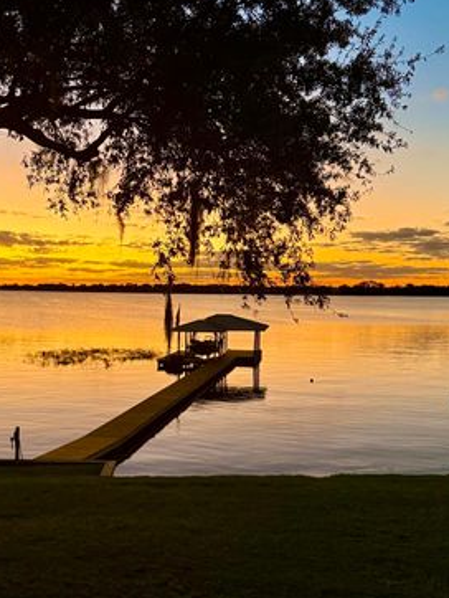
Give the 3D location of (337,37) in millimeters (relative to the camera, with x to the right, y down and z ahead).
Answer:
(1356, -3155, 10446)

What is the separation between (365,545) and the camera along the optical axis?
12153 mm

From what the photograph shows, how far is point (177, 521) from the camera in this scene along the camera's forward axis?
530 inches

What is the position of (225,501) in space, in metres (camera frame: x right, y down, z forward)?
(0.02, 3.86, 15.84)

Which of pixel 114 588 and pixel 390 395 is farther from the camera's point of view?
pixel 390 395

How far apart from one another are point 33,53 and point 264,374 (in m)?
59.9

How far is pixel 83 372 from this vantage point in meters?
65.2

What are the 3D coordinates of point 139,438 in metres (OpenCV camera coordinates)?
(-3.25, 5.35, 31.73)

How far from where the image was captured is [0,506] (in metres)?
14.9

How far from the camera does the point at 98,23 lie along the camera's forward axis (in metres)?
9.13

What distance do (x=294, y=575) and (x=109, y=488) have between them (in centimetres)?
766

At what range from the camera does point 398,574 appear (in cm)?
1073

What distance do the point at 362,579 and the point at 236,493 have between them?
6814mm

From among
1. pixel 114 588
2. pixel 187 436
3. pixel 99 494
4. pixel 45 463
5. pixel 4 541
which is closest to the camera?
pixel 114 588

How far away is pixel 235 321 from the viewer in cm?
6635

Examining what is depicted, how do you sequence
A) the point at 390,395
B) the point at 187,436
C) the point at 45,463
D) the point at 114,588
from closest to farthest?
the point at 114,588
the point at 45,463
the point at 187,436
the point at 390,395

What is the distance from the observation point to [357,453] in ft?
111

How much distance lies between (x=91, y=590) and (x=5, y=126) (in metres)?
5.55

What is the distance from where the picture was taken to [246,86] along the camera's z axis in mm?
9195

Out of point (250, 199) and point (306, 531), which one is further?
point (306, 531)

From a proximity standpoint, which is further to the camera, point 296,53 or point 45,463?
point 45,463

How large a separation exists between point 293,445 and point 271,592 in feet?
84.2

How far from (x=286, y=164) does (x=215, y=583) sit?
5039 mm
